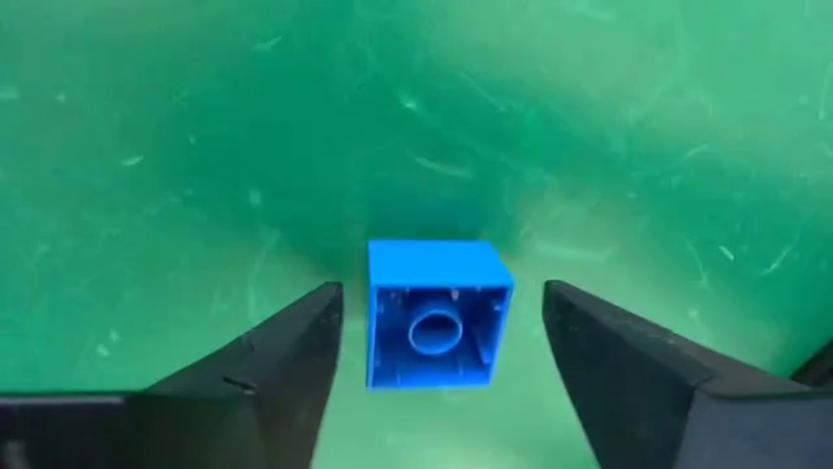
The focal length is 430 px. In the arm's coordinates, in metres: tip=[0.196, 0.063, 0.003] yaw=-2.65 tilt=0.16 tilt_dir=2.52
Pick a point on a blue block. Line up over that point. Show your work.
Blue block: at (435, 314)
Going straight down, the gripper lands at: (455, 304)
Gap right in the image ≈ -0.006 m
Gap up in the image ≈ 0.003 m
Image right, in the arm's axes = (cos(yaw), sin(yaw)) = (cos(-2.65), sin(-2.65)) = (-0.882, -0.472)
Image up, in the arm's axes = (-sin(yaw), cos(yaw)) = (0.472, -0.882)
Move = gap right * image right + gap up * image up = -0.006 * (-0.882, -0.472) + 0.003 * (0.472, -0.882) = (0.007, 0.000) m
Goal = tip + move = (0.196, 0.063) + (0.007, 0.000) = (0.203, 0.063) m
Length of the move = sqrt(0.007^2 + 0.000^2) = 0.007 m
Lined up before moving (within 0.02 m)? 0.007 < 0.02, so yes
